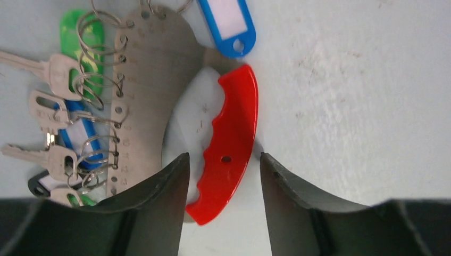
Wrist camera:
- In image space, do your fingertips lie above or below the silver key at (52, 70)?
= below
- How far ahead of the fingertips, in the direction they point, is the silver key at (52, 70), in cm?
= 2.8
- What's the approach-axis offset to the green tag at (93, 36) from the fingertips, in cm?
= 3.6
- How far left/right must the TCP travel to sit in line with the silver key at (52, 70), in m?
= left: 0.099
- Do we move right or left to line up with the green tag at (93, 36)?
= left
